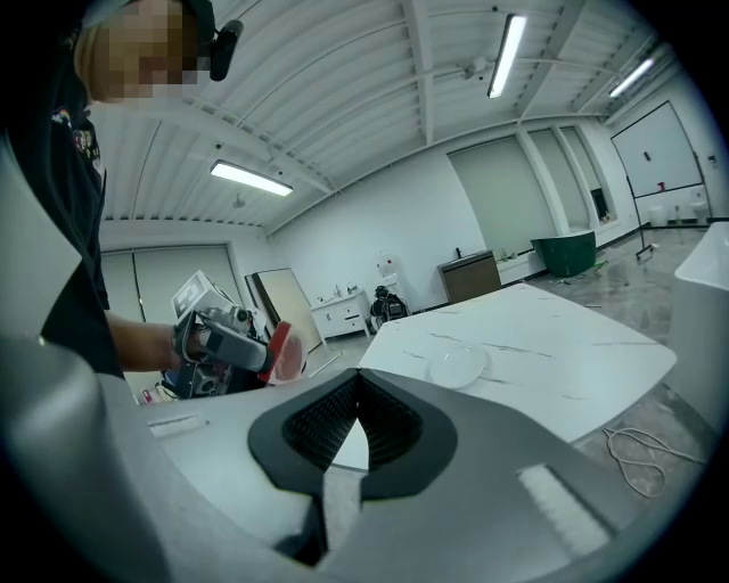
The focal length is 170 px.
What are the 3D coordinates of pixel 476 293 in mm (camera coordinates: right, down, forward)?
(1614, 62, 2180)

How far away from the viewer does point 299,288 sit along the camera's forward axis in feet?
12.735

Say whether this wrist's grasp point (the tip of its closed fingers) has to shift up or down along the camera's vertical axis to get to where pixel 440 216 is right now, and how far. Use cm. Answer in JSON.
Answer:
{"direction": "up", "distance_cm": 128.8}

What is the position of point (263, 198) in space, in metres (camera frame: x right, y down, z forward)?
(-1.854, -1.689, 2.743)

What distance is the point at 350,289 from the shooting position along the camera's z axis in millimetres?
3276

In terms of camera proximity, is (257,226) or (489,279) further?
(257,226)

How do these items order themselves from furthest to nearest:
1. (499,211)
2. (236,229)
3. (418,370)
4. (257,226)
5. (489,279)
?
(257,226) > (236,229) > (499,211) > (489,279) > (418,370)

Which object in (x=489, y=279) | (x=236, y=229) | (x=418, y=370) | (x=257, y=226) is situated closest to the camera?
(x=418, y=370)

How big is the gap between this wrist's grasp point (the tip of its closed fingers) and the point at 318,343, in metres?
3.687

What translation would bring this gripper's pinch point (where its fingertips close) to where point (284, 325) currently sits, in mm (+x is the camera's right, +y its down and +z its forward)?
(-70, -17, 52)

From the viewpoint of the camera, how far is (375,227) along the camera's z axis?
3.085 m

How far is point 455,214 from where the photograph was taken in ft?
8.491

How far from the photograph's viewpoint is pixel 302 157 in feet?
6.937

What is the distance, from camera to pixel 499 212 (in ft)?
8.000

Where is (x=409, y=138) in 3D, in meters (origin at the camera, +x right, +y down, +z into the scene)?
(0.808, -2.613, 2.364)

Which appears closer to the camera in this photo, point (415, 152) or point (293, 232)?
point (415, 152)

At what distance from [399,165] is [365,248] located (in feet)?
5.598

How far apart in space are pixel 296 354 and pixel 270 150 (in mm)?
2509

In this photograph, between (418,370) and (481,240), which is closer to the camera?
(418,370)

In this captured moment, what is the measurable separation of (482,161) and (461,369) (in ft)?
12.482

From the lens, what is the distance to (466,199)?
8.133ft

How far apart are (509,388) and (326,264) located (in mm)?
3550

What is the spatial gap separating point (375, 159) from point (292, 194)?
1.713 metres

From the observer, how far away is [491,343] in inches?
14.89

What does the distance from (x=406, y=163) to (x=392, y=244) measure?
155.5 centimetres

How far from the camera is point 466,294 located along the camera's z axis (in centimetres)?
222.9

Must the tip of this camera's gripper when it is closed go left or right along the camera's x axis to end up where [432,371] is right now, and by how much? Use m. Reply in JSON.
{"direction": "right", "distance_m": 0.167}
